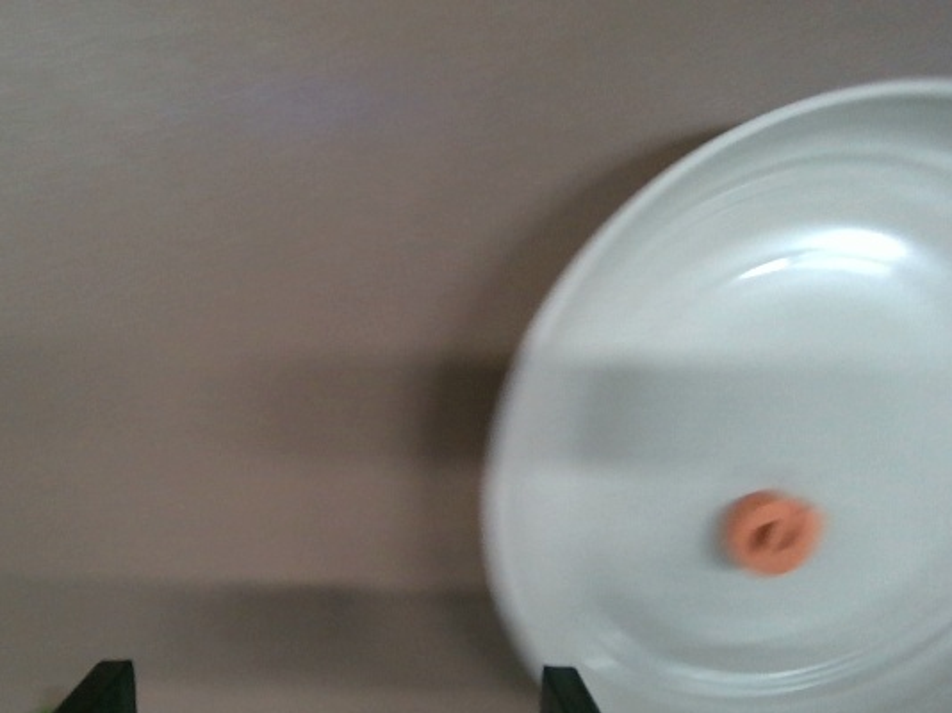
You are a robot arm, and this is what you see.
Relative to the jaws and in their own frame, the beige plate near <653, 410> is 9 cm right, 6 cm up and 4 cm forward.
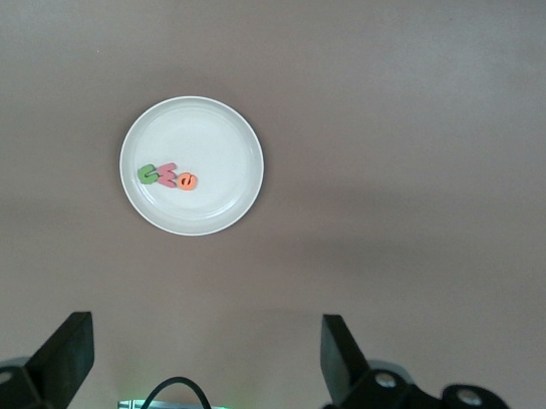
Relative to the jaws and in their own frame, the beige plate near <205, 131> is 3 cm left, 9 cm up and 40 cm forward.
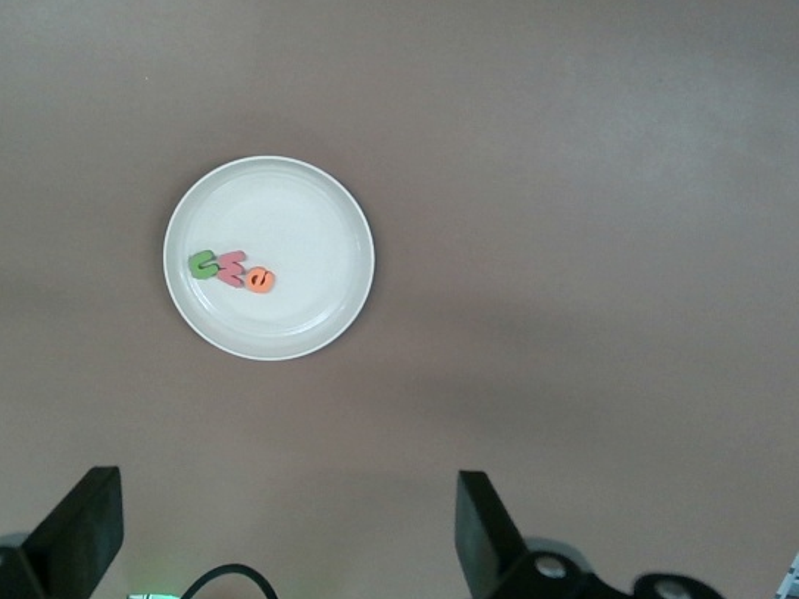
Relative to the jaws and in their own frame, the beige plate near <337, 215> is 2 cm right, 7 cm up and 39 cm forward.
